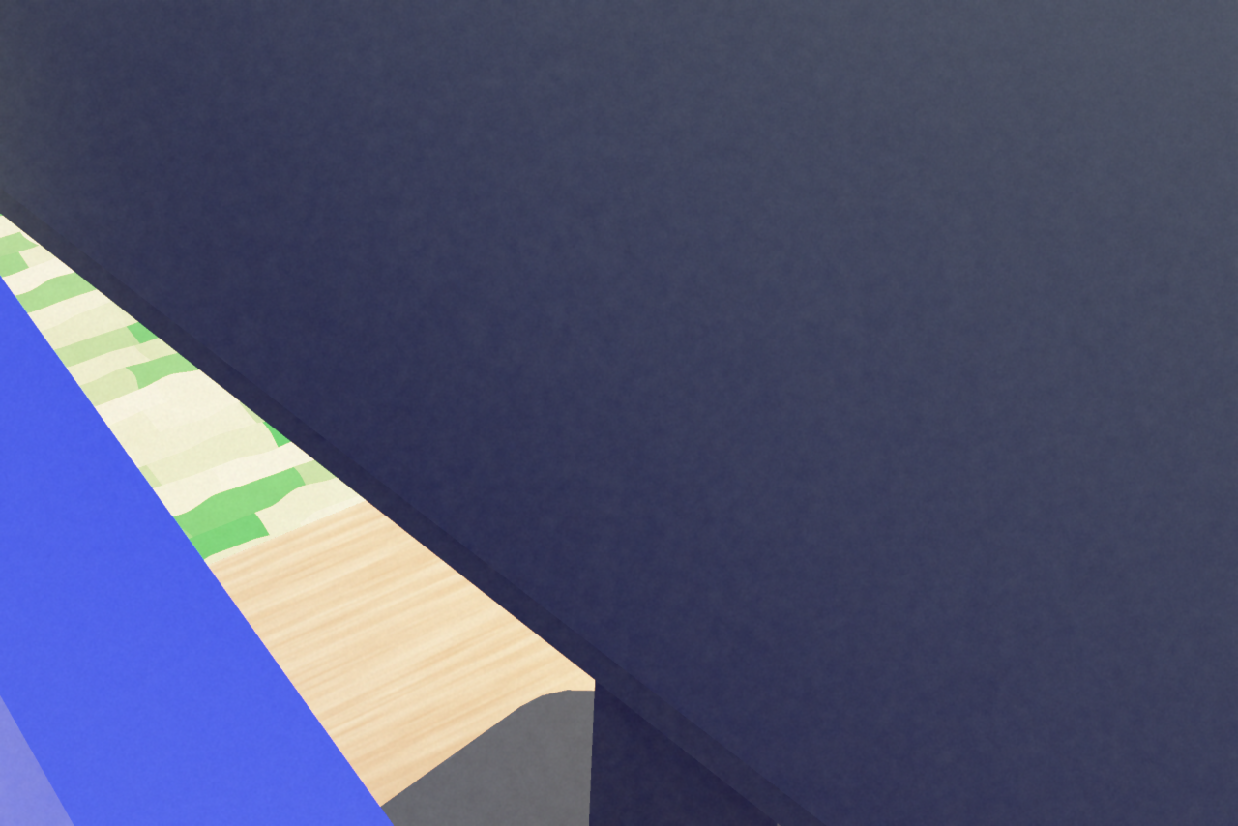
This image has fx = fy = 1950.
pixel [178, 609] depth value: 16 cm
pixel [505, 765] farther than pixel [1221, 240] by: 32 cm
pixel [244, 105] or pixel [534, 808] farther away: pixel [534, 808]
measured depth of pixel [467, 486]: 42 cm
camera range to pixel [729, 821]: 43 cm
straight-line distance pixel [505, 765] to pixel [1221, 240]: 36 cm
